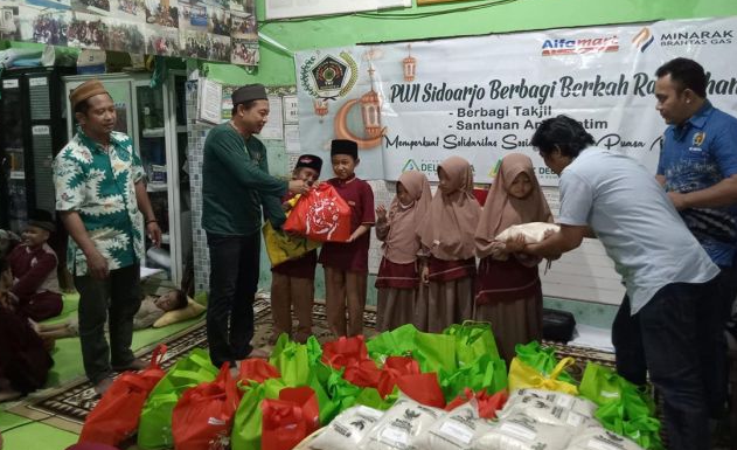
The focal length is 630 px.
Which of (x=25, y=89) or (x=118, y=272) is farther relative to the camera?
(x=25, y=89)

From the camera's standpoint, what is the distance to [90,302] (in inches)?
110

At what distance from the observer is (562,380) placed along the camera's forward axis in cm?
222

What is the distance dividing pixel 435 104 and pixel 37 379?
2570 mm

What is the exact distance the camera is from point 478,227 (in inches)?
107

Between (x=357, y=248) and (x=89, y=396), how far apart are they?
1.42 meters

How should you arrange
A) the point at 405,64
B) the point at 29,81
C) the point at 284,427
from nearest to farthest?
the point at 284,427, the point at 405,64, the point at 29,81

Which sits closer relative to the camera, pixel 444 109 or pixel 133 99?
pixel 444 109

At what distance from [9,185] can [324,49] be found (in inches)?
123

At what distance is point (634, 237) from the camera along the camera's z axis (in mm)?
1926

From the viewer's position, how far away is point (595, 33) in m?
3.30

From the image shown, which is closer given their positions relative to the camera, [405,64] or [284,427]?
[284,427]

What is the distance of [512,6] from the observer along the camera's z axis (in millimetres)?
3541

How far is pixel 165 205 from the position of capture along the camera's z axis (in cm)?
454

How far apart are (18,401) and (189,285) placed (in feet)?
5.36

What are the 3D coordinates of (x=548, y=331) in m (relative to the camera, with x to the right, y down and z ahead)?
(0.98, 0.58, 3.41)

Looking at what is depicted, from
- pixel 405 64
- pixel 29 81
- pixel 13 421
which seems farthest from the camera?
pixel 29 81

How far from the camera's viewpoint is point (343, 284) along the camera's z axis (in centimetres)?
332

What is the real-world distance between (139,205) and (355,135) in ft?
5.02

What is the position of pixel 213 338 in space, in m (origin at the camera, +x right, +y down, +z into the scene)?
(-0.74, 0.54, 2.98)

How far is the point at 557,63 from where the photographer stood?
3.42 metres

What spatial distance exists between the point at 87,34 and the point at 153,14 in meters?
0.48

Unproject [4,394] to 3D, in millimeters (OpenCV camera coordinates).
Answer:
(-1640, 762, 2840)
